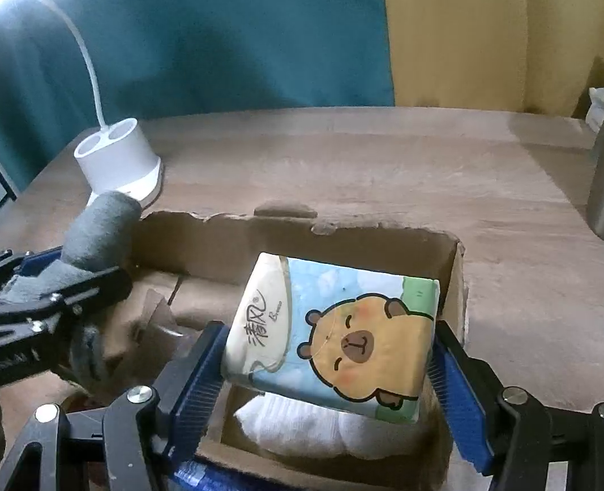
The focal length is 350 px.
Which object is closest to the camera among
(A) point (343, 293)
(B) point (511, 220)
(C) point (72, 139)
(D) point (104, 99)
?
(A) point (343, 293)

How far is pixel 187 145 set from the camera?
0.436 m

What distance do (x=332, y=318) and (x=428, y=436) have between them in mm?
74

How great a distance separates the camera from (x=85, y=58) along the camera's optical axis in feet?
0.917

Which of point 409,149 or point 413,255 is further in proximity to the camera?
point 409,149

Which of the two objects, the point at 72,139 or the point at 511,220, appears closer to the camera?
the point at 511,220

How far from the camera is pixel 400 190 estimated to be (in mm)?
296

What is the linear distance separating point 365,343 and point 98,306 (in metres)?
0.138

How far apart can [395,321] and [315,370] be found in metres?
0.027

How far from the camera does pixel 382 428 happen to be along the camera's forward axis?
0.126 m

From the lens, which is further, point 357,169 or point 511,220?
point 357,169

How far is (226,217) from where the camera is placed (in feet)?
0.658

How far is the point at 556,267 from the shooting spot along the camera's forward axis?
204mm

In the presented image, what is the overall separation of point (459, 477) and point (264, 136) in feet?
1.280

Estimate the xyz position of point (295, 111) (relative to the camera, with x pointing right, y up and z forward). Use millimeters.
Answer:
(-11, 176, 438)

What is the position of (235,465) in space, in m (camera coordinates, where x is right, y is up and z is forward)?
(-0.027, -0.083, 0.112)

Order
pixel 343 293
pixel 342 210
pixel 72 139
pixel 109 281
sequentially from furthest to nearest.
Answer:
pixel 72 139 → pixel 342 210 → pixel 109 281 → pixel 343 293

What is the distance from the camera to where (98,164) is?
0.345 meters

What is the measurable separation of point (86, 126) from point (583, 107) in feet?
2.779

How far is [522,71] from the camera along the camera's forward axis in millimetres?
299

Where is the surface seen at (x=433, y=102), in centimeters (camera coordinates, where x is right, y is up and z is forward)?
(15.8, 17.5, 37.8)

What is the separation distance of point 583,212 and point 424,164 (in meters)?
0.160

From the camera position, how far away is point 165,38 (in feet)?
1.287
